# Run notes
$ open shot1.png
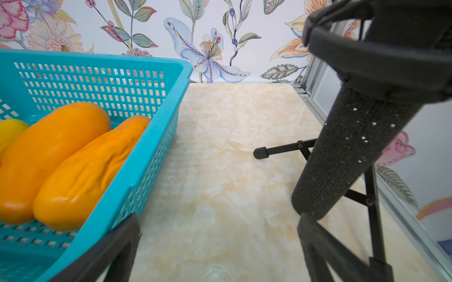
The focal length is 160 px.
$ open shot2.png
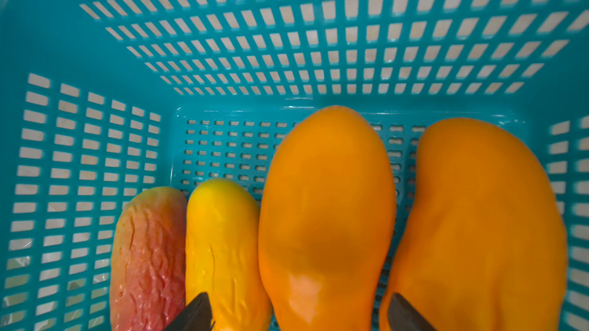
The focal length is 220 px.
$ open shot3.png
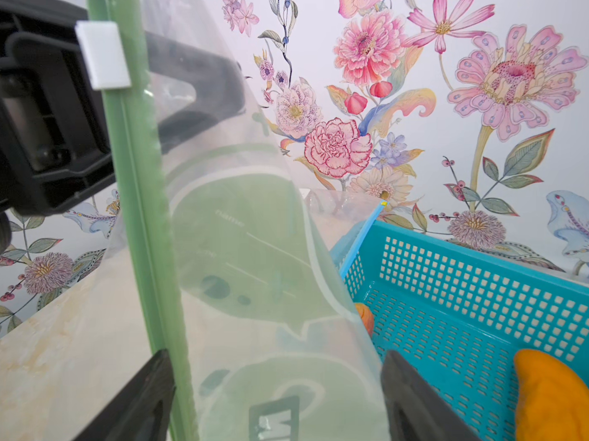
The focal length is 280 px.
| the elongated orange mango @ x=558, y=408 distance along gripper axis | 10.9 cm |
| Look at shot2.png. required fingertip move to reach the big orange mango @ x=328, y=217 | 1.1 cm right, 2.9 cm up and 2.4 cm forward |
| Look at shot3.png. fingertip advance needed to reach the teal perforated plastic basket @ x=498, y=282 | 24.3 cm |
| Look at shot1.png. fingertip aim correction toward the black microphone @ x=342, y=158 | 9.9 cm right and 1.4 cm up |
